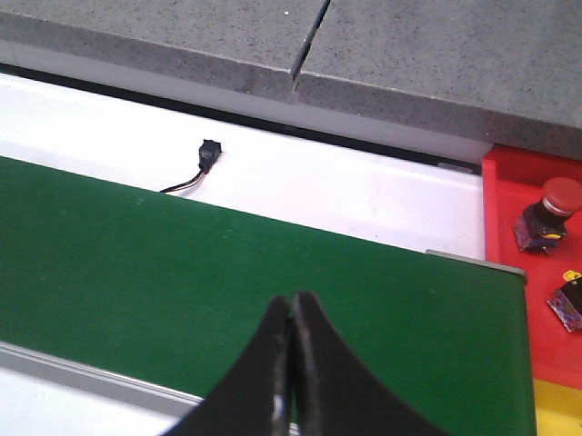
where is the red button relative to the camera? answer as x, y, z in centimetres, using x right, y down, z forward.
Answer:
[23.8, -1.4, 39.2]
